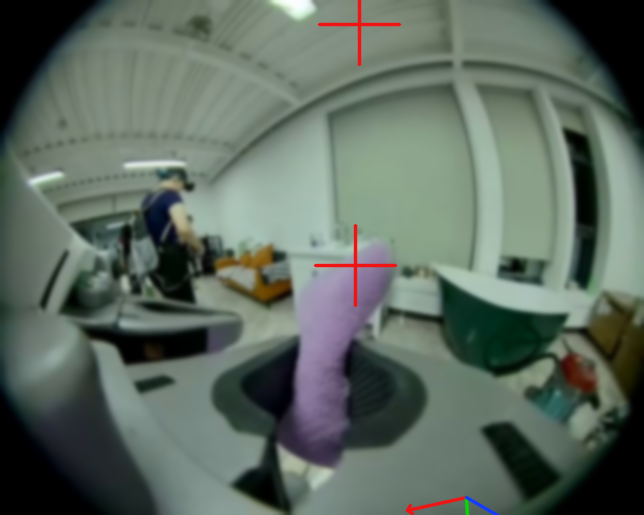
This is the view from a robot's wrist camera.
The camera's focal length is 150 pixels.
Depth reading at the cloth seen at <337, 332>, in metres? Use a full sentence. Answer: From the lens, the cloth seen at <337, 332> is about 0.08 m away.
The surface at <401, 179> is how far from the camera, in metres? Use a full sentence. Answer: The photo places the surface at <401, 179> at a depth of 1.37 m.
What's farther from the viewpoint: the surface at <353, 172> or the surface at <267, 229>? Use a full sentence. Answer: Looking at the surface at <353, 172> and the surface at <267, 229>, the one further back is the surface at <267, 229>.
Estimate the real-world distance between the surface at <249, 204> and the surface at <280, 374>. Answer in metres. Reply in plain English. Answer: Straight-line distance, the surface at <249, 204> to the surface at <280, 374>: 3.18 m.
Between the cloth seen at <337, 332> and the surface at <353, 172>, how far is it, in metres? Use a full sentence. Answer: Measured in 3D, the distance from the surface at <353, 172> to the cloth seen at <337, 332> is 1.93 m.
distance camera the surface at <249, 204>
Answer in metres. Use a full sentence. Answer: The estimated depth of the surface at <249, 204> from the camera is 2.69 m.
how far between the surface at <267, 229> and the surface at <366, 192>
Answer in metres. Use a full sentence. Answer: The 3D distance between the surface at <267, 229> and the surface at <366, 192> comes to 1.70 m.
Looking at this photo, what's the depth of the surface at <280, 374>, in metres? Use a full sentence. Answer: The camera is separated from the surface at <280, 374> by 0.07 m.
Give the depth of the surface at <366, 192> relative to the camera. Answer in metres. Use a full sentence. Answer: The distance between the camera and the surface at <366, 192> comes out to 1.62 m.
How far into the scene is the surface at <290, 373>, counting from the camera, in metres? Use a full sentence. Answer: Seen from the camera, the surface at <290, 373> lies at a depth of 0.08 m.
